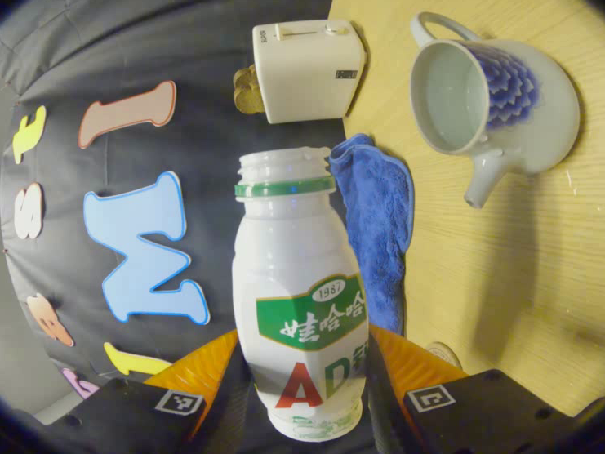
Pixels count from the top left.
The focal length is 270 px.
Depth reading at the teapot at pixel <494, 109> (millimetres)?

64mm

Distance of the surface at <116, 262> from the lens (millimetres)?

528mm

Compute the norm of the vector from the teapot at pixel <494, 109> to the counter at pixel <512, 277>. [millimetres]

151mm

